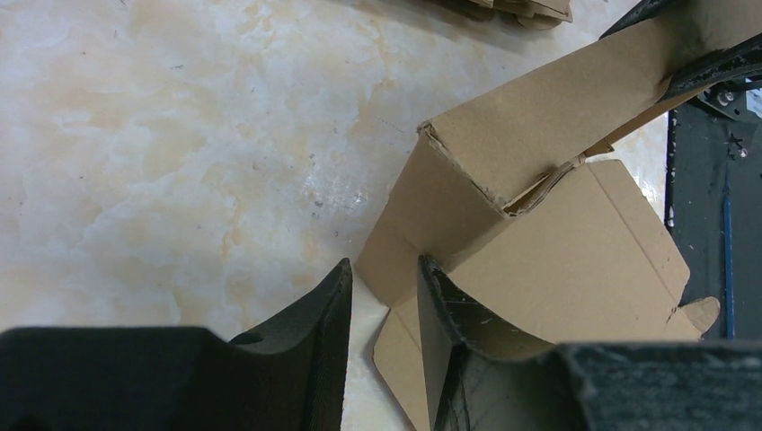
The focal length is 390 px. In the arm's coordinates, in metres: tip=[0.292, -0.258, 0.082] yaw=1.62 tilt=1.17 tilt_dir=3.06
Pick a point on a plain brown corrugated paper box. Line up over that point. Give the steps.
Plain brown corrugated paper box: pixel (556, 116)
Spot straight below the gripper: (349, 284)
Error right in the image ≈ 0.038 m
Error up in the image ≈ 0.040 m
Image right, in the arm's axes = (cos(yaw), sin(yaw)) = (cos(1.62), sin(1.62)) = (-0.049, 0.999)
Image up, in the arm's axes = (-sin(yaw), cos(yaw)) = (-0.999, -0.049)
Move = error right × image right + error up × image up = 0.038 × (-0.049, 0.999) + 0.040 × (-0.999, -0.049) = (-0.042, 0.036) m
New position = tip + move = (0.292, -0.258) + (-0.042, 0.036) = (0.250, -0.222) m
Length of the move = √((-0.042)² + 0.036²) = 0.055 m
Lined up already (within 0.02 m)? 0.055 ≥ 0.02, so no
